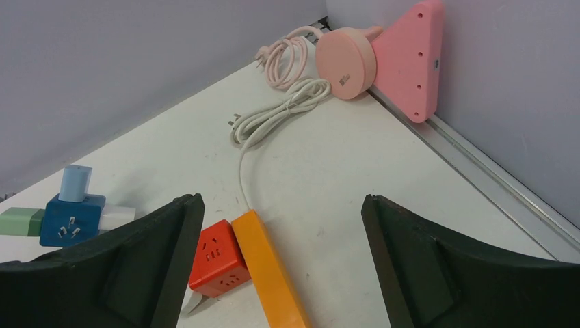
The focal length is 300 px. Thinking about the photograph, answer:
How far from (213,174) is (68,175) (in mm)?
187

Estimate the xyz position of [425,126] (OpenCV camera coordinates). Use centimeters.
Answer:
(19.5, -5.3, 41.9)

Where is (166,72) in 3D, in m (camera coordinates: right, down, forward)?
(-0.237, -0.178, 0.578)

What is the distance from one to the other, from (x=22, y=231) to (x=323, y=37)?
47.6 cm

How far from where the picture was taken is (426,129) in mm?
415

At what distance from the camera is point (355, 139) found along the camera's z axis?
43.0 centimetres

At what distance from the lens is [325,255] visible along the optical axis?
34.9 cm

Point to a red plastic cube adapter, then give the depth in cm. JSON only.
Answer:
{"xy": [219, 266], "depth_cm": 31.2}

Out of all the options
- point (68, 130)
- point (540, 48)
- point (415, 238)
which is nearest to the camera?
point (415, 238)

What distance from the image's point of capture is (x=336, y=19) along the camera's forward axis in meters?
0.61

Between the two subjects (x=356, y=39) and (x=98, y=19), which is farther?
(x=98, y=19)

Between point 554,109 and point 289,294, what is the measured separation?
12.47 inches

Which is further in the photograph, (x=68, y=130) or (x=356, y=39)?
(x=68, y=130)

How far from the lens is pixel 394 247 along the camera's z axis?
0.356 ft

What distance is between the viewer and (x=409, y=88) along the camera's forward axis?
39.5cm

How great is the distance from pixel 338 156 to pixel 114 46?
0.42 metres

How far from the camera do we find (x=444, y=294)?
0.244 ft

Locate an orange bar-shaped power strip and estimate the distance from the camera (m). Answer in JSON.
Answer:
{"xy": [270, 273], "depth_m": 0.303}

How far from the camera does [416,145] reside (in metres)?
0.40
